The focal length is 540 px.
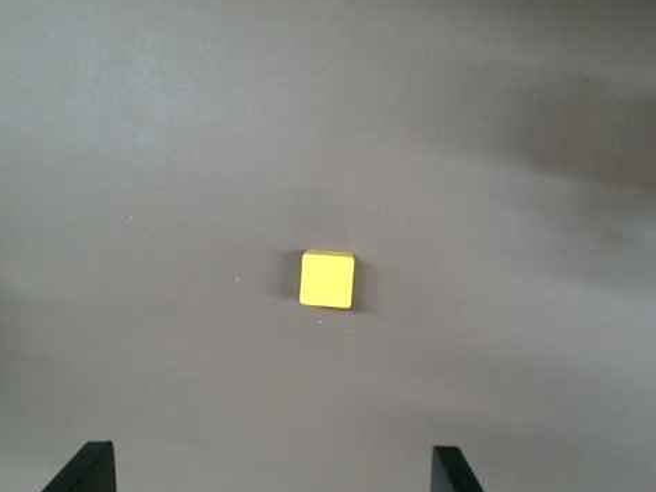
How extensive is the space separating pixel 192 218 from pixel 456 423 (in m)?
0.356

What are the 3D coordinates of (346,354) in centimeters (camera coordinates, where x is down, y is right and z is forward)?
(11.6, 1.9, 57.4)

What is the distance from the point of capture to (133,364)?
58.3 cm

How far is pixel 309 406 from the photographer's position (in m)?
0.580

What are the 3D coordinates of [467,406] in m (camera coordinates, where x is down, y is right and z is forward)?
(0.171, 0.148, 0.573)

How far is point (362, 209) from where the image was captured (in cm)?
56.2

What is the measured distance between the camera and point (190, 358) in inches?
22.86

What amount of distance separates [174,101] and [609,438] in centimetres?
58.0

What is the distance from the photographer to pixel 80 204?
0.572m

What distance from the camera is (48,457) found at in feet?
1.954

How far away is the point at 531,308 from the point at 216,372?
0.341 meters

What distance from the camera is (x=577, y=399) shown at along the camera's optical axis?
0.568m

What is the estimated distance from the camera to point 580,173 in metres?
0.550

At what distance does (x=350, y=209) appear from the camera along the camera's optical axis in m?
0.562

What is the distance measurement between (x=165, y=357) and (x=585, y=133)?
497mm

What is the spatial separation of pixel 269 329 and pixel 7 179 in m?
0.327

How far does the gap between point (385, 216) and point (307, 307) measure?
12.6cm

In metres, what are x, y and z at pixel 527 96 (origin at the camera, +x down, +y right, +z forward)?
(-0.149, 0.199, 0.547)
